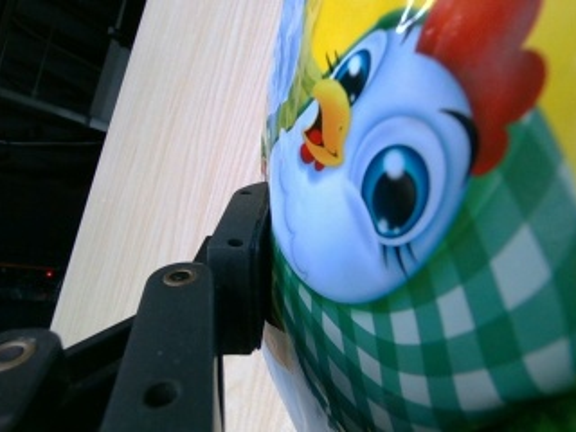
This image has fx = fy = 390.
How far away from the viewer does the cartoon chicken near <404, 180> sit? About 59 millimeters
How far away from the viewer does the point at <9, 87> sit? About 1426 millimeters
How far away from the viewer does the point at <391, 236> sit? About 61 millimeters
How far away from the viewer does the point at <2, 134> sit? About 1633 millimeters
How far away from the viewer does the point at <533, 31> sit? About 44 millimeters
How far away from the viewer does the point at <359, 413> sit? About 72 millimeters
